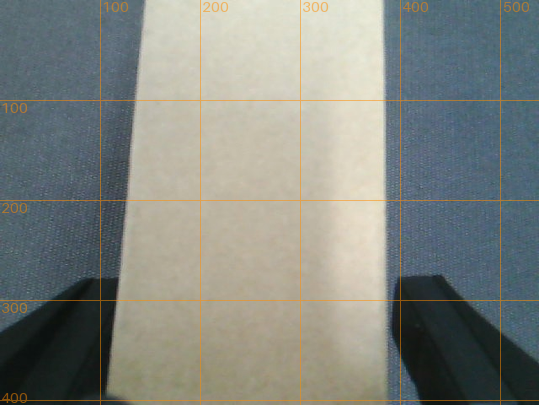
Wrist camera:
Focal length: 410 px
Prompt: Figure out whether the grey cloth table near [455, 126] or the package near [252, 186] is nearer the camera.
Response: the package

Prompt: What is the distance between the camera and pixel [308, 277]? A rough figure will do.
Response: 8 centimeters

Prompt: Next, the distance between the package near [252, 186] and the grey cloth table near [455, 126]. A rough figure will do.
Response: 21 centimeters

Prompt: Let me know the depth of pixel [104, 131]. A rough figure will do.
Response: 23 centimeters

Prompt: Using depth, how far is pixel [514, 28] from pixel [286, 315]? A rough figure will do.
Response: 28 centimeters

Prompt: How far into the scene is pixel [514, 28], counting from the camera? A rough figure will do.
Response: 27 centimeters

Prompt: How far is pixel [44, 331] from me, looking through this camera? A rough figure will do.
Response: 8 centimeters

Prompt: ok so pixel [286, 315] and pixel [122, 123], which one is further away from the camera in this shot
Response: pixel [122, 123]

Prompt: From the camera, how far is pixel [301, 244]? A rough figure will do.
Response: 9 centimeters

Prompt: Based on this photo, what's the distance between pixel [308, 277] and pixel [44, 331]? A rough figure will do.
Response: 5 centimeters

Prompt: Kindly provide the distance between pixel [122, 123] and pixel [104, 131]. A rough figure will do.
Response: 1 centimeter

